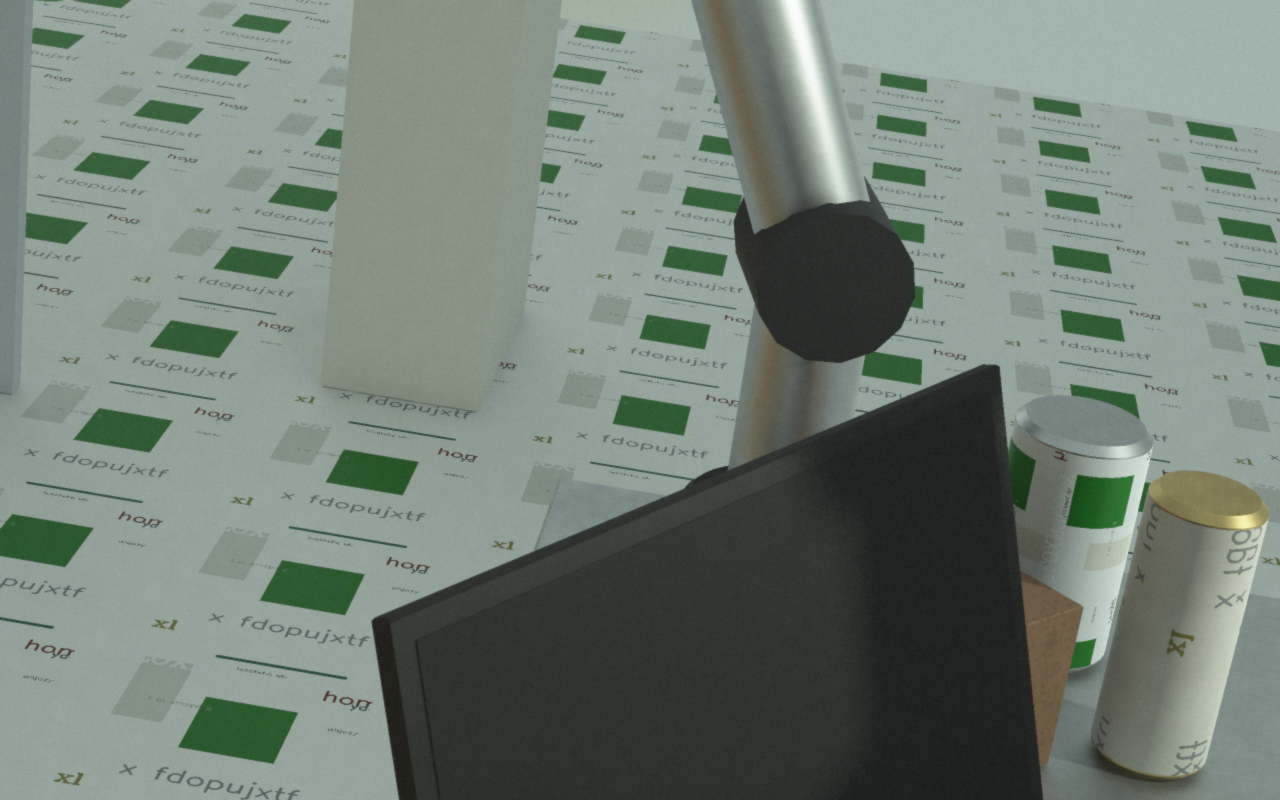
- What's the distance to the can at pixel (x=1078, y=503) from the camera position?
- Around 1.15 m
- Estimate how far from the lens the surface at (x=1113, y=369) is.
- Around 3.98 m
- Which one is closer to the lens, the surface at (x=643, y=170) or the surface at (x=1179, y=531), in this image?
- The surface at (x=1179, y=531)
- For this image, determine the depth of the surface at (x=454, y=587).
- Around 0.75 m
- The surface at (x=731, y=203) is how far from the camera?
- Around 4.50 m
